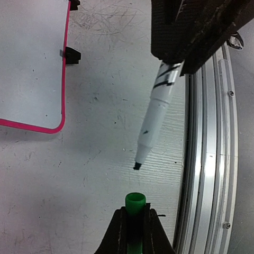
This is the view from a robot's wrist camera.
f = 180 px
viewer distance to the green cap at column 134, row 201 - 0.084m
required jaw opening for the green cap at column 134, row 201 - 0.010m
